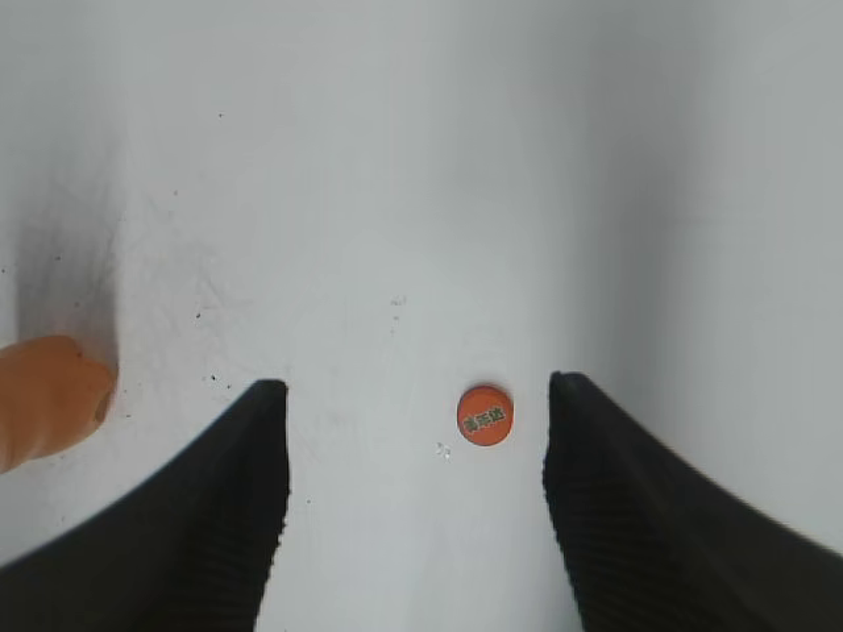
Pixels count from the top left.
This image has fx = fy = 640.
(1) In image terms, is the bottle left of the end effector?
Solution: yes
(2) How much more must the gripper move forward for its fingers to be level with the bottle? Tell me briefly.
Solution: 0.18 metres along the approach axis.
